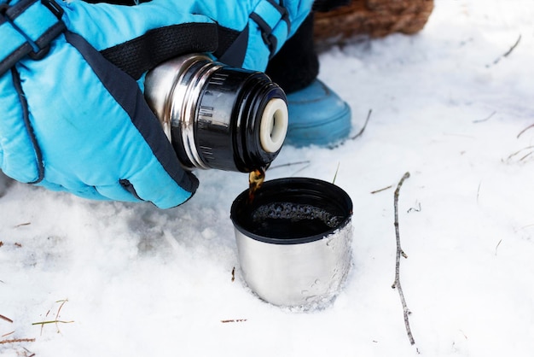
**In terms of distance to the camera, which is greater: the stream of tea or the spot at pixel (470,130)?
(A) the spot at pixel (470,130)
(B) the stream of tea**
A

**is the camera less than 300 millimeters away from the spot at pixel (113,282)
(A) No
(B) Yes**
A

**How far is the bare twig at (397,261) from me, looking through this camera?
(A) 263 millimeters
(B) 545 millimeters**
B

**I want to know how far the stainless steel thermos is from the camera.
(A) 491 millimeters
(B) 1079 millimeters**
A

